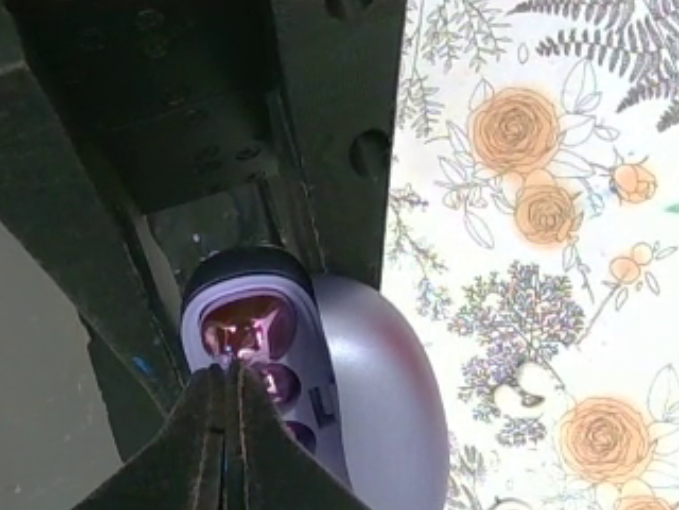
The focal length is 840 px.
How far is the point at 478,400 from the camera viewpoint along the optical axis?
405 mm

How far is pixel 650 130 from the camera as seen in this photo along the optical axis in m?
0.391

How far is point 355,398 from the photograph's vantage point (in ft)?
0.470

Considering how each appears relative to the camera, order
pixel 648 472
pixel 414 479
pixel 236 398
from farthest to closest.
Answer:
pixel 648 472 > pixel 414 479 > pixel 236 398

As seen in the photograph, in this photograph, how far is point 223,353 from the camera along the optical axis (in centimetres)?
15.9

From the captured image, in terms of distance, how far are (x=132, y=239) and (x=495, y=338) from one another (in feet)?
0.902

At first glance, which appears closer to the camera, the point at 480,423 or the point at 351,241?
the point at 351,241

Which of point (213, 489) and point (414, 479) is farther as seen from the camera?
point (414, 479)

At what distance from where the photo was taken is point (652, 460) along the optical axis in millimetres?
389

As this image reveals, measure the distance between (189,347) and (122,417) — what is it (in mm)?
309

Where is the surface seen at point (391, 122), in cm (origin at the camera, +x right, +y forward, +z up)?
(0.9, 15.0, 2.3)

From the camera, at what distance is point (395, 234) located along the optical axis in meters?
0.414

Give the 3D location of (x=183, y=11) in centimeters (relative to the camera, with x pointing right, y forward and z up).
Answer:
(-2.6, 13.8, 4.0)

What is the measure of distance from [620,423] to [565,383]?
29 mm

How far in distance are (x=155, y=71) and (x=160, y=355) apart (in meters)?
0.055

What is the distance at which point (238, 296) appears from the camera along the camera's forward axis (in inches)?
6.13

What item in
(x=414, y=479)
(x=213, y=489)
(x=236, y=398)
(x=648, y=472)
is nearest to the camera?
(x=213, y=489)

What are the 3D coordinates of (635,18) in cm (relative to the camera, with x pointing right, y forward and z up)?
(13.1, 39.3, 10.6)

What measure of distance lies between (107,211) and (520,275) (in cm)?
28.6

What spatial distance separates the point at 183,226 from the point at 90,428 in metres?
0.285

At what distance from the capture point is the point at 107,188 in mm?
155

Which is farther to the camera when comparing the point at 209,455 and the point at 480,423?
the point at 480,423

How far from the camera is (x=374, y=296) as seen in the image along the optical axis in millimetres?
151
